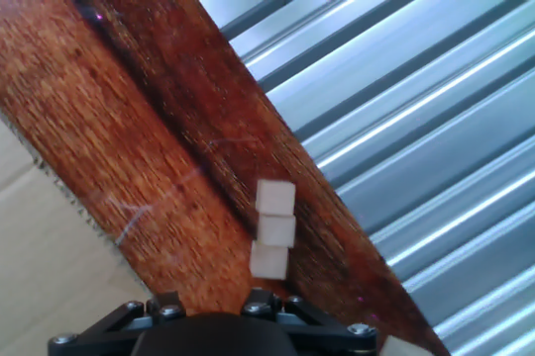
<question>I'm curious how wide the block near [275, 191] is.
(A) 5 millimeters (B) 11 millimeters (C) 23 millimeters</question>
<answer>C</answer>
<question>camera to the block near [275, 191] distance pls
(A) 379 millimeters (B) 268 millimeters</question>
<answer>B</answer>
